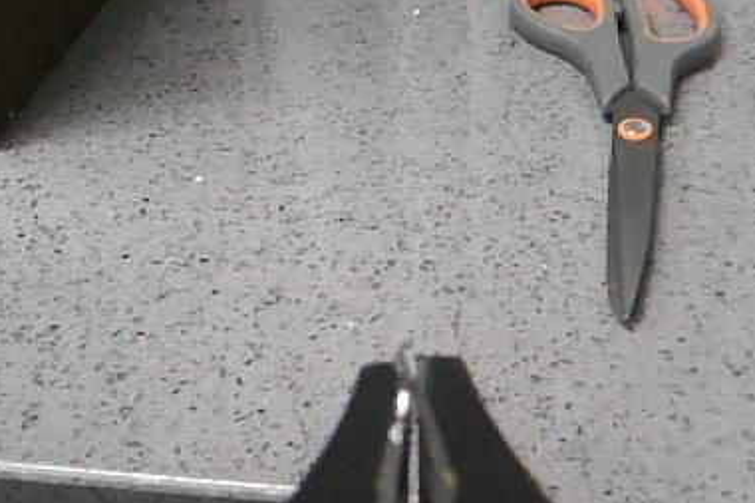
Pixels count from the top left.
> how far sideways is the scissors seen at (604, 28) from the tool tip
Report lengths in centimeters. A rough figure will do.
8 cm right, more or less.
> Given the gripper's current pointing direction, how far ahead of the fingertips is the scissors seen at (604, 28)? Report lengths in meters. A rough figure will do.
About 0.26 m.
